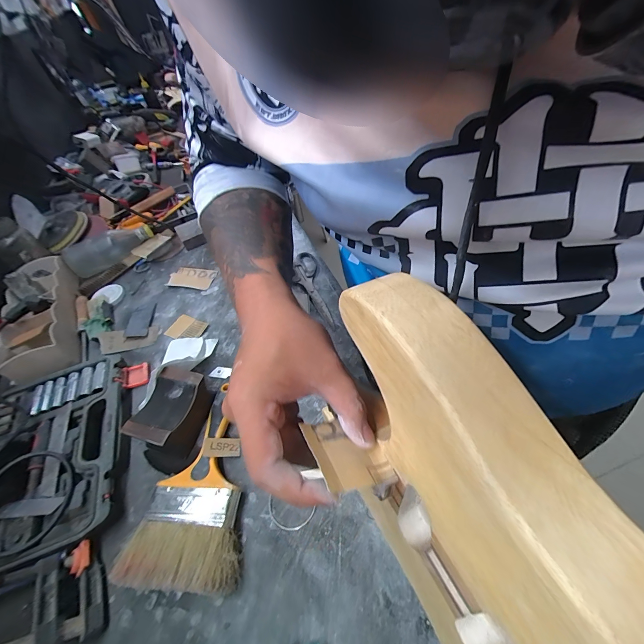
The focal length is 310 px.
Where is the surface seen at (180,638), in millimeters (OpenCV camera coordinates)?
(-132, 295, 285)

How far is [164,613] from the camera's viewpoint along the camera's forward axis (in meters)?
0.30

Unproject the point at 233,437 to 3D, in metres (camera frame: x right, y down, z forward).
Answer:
(-0.115, 0.150, 0.397)

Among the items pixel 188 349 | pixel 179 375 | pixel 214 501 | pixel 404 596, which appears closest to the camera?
pixel 404 596

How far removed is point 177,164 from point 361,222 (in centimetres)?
101.7

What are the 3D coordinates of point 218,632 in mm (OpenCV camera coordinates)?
(-96, 288, 283)

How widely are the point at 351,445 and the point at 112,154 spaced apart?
1165mm

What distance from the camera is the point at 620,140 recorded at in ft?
0.36

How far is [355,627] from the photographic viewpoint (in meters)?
0.28

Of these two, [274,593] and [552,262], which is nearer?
[552,262]

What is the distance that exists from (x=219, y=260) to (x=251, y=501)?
27.3 cm

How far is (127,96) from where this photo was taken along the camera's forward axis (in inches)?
58.36

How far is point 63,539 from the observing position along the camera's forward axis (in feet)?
1.06

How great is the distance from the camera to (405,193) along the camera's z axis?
0.509ft

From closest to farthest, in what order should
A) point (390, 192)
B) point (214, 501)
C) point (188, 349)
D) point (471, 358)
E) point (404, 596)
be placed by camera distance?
point (471, 358), point (390, 192), point (404, 596), point (214, 501), point (188, 349)

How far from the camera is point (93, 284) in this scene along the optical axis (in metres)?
0.62

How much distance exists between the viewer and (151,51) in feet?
5.45

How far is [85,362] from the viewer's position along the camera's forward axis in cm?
48.4

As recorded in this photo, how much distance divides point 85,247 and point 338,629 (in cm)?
76.4

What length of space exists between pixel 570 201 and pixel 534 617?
0.530 ft

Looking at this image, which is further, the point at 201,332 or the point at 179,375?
the point at 201,332

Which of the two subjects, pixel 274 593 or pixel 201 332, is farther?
pixel 201 332

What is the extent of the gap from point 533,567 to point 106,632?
40.1cm
